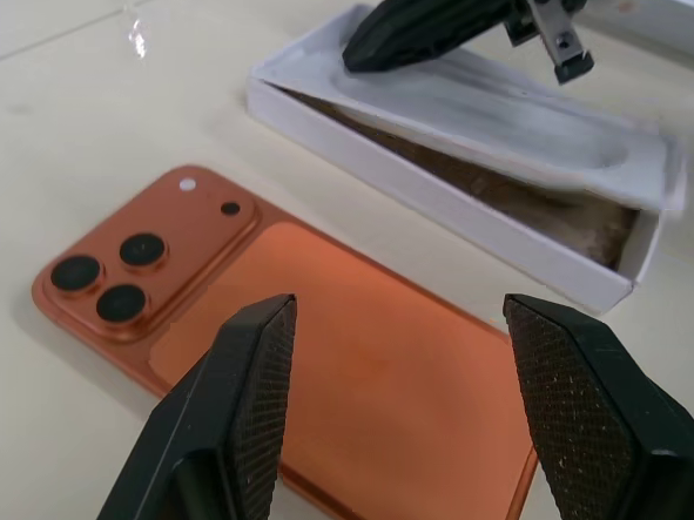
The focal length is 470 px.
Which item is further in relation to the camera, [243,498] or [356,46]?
[356,46]

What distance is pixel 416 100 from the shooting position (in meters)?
0.211

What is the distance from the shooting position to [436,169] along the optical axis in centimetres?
20.2

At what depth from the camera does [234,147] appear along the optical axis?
0.679 feet

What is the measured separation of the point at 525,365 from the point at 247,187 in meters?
0.137

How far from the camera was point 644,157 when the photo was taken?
18.8 centimetres

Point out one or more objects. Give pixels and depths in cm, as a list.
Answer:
- shallow white cardboard box [451,201]: 18.6 cm

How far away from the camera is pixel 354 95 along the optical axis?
21.1cm

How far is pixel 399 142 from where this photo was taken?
20.6 cm

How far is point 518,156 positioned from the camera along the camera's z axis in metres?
0.179

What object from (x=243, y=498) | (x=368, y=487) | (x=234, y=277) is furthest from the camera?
(x=234, y=277)

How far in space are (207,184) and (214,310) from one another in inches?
2.18

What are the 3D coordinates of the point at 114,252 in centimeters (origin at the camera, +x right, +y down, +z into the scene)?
(-7.7, -0.2, 15.4)

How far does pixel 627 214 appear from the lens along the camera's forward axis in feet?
0.645

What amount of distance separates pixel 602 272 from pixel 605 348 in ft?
0.352

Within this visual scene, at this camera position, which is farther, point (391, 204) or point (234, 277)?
point (391, 204)

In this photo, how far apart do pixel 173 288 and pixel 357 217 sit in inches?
3.05

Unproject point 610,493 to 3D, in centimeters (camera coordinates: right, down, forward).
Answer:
(3.6, 3.2, 6.1)
